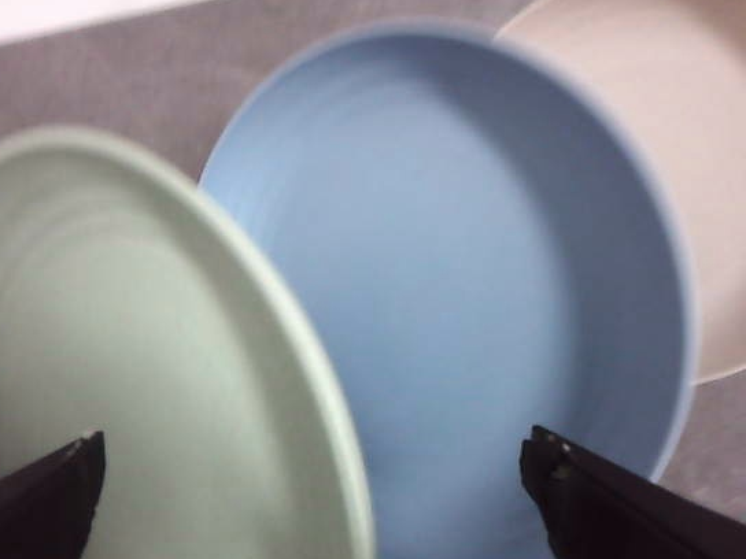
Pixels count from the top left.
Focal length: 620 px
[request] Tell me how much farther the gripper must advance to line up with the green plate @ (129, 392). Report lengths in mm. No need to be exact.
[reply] 55
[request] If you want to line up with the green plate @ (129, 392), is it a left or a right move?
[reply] left
